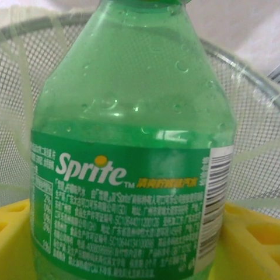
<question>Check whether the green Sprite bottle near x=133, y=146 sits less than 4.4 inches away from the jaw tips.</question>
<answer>Yes</answer>
